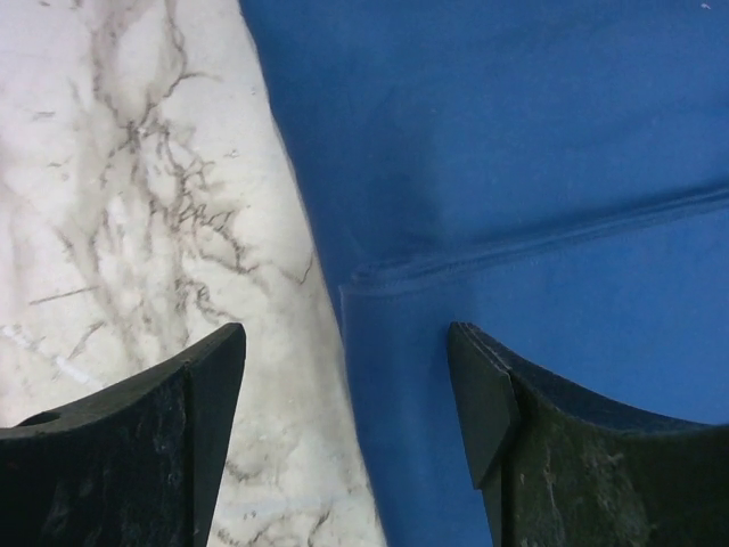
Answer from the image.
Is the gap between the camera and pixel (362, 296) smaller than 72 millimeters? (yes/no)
no
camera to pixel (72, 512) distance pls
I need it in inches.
2.4 inches
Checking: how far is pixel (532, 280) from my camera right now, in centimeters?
16.7 centimeters
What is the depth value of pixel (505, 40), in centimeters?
17.8 centimeters
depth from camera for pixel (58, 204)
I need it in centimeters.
20.6 centimeters
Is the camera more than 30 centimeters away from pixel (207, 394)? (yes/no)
no
